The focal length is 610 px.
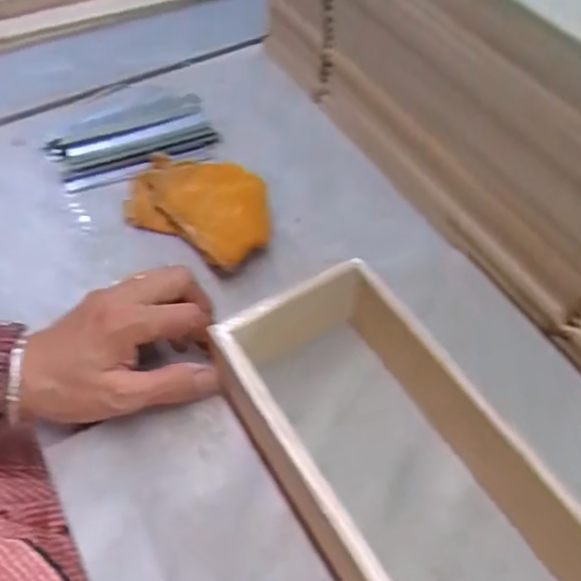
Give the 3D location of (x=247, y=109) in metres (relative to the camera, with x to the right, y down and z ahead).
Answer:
(-0.040, -0.167, 0.566)

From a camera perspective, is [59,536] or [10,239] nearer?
[59,536]

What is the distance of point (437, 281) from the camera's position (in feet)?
1.38

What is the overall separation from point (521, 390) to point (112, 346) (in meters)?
0.24

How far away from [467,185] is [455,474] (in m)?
0.32

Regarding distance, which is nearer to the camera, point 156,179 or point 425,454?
point 425,454

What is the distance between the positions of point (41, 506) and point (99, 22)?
486mm

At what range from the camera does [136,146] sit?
49.4 cm

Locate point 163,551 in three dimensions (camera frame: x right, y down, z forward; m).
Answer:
(-0.065, 0.134, 0.314)

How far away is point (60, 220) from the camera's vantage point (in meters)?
0.47

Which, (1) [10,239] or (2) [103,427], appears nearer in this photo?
(2) [103,427]

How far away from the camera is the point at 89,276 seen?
1.455 ft

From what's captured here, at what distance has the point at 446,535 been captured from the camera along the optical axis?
0.32 meters

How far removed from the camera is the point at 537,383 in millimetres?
379

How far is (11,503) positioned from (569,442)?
322mm

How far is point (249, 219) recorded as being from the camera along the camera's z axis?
431 millimetres

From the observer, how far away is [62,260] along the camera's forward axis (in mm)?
445

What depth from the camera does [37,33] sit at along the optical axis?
2.005 ft

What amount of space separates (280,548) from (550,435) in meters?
0.17

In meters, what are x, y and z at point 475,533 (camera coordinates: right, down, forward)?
(0.096, 0.126, 0.318)

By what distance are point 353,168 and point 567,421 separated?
247 mm

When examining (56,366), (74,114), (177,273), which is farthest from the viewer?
(74,114)

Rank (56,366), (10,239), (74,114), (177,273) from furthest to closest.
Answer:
1. (74,114)
2. (10,239)
3. (177,273)
4. (56,366)
